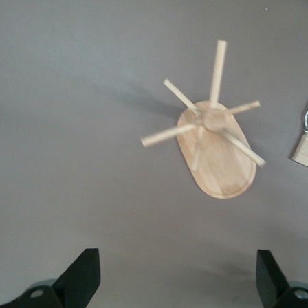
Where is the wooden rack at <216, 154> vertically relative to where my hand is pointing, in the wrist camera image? Up by 1.8 in
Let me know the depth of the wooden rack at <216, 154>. 22.7 in
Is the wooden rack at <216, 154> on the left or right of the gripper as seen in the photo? Right
